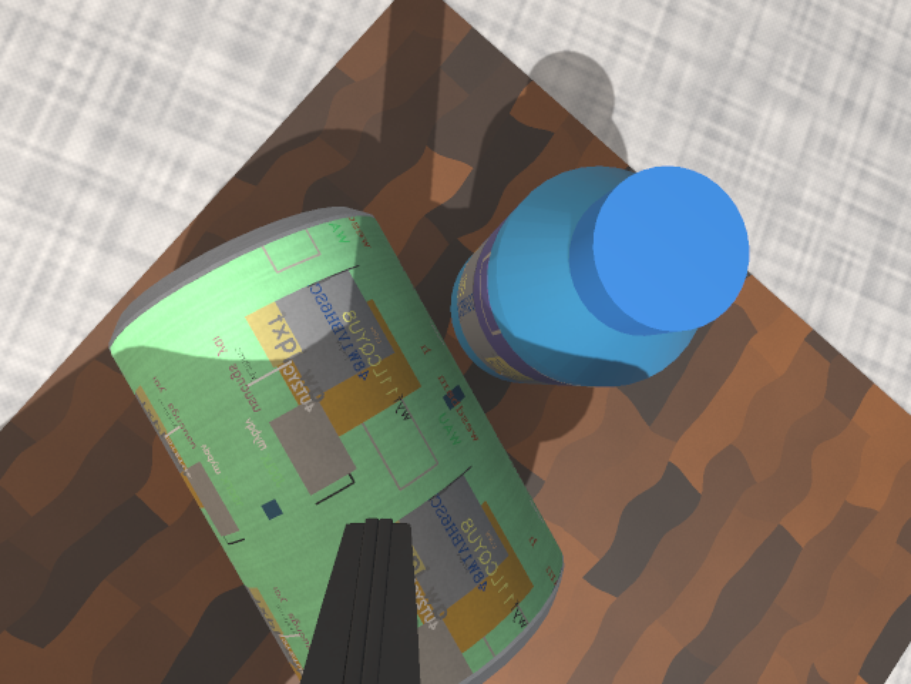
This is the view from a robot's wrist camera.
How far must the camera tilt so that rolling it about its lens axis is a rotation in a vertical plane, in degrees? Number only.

81

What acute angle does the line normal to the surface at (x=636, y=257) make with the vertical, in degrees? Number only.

0

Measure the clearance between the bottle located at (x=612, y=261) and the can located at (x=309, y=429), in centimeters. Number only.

1.0

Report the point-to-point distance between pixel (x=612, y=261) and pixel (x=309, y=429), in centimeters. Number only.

6.9

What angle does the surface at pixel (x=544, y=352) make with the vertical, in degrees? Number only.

31

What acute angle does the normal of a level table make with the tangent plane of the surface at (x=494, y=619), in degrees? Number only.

69

